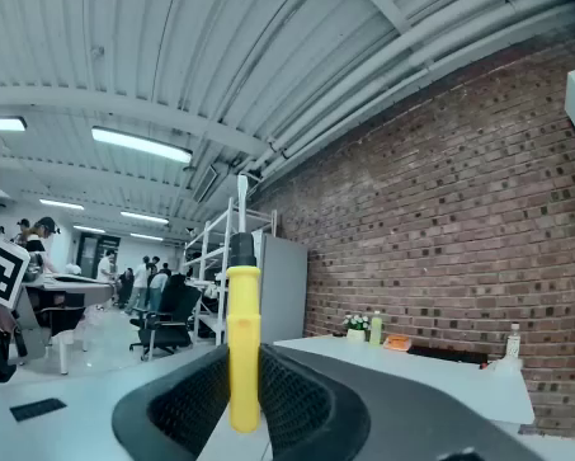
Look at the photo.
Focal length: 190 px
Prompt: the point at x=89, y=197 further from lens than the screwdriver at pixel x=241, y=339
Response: Yep.

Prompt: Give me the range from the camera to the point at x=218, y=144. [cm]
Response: It's about 244 cm away.

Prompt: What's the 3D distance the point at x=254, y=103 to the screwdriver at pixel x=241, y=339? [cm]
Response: My estimate is 231 cm.

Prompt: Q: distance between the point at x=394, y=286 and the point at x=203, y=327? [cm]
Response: It's about 266 cm.

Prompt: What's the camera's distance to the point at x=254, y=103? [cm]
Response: 189 cm from the camera.

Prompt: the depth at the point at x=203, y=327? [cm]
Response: 255 cm from the camera.

